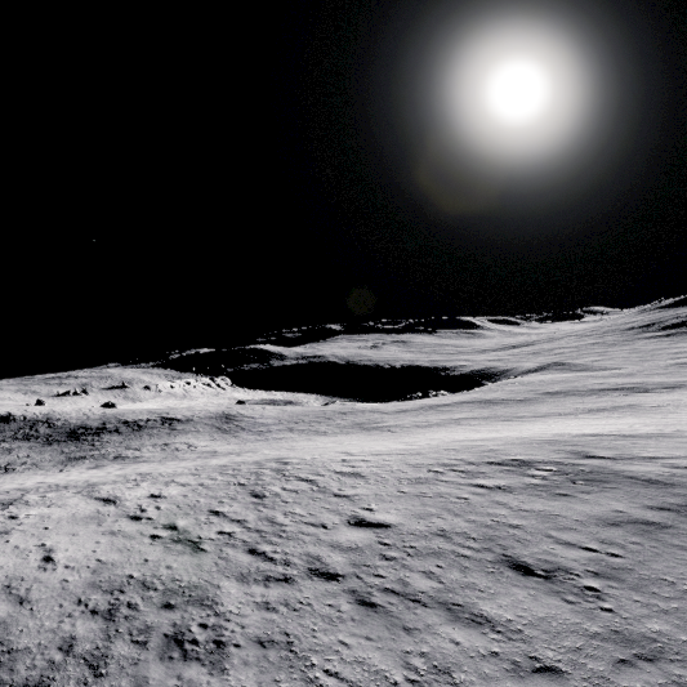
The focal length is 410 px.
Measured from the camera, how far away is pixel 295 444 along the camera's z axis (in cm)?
4045

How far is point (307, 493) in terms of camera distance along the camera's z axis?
16.6m

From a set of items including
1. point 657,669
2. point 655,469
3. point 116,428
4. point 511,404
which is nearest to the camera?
point 657,669

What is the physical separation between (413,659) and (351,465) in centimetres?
1370

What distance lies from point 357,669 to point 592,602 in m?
5.32

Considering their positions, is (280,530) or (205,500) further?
(205,500)

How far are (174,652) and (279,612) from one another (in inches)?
87.7

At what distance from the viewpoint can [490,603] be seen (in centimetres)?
904

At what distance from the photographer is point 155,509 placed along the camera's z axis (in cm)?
1532

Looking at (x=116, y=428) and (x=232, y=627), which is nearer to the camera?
(x=232, y=627)

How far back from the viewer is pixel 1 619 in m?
8.81

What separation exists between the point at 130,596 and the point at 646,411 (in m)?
43.1

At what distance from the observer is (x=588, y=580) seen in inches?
384

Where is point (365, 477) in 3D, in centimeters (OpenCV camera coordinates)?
(91, 616, 1843)

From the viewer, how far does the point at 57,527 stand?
45.7 ft

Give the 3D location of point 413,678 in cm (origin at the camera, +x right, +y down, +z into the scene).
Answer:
(120, 594, 711)

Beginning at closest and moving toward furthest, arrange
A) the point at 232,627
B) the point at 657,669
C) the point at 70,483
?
the point at 657,669
the point at 232,627
the point at 70,483

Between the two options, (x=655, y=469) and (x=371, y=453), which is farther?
(x=371, y=453)

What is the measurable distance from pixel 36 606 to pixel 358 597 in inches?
306

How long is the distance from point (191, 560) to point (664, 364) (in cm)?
9404

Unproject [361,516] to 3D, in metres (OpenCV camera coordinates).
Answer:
(0.56, 5.97, 13.87)

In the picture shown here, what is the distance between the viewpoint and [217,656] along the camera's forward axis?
768 centimetres

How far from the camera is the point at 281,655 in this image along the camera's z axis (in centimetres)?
769
